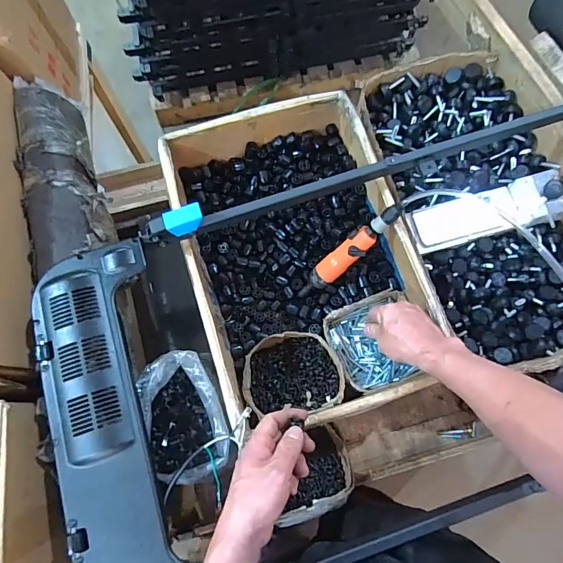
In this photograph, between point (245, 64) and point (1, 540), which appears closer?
point (1, 540)

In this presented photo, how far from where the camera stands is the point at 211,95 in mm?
1641

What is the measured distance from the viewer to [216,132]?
2.435 feet

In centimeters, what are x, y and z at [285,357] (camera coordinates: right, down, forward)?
(0.7, 13.7, 73.8)

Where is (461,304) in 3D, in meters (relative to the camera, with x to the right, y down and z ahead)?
(0.320, 0.042, 0.732)

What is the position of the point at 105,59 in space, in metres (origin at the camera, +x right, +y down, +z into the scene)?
(-0.838, -1.055, 1.962)

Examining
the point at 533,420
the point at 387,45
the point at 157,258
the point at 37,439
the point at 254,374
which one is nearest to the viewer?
the point at 533,420

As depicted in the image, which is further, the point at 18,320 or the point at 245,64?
the point at 245,64

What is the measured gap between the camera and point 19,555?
1.681ft

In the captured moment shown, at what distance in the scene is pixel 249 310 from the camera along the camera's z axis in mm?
783

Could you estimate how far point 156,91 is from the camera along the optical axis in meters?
1.572

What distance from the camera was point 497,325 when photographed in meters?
0.707

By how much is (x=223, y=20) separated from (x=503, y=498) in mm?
1793

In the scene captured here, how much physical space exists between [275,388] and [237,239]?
28.7 centimetres

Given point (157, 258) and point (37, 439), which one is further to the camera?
point (157, 258)

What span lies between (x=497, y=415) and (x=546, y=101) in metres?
0.606

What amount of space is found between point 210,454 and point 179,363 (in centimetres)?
13.6

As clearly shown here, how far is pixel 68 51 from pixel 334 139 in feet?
2.088

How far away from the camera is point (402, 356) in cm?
57.8

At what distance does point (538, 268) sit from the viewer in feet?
2.414

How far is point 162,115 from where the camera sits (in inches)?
64.15

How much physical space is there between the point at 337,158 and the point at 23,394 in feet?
2.140

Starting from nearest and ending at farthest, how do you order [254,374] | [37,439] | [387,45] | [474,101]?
[37,439]
[254,374]
[474,101]
[387,45]
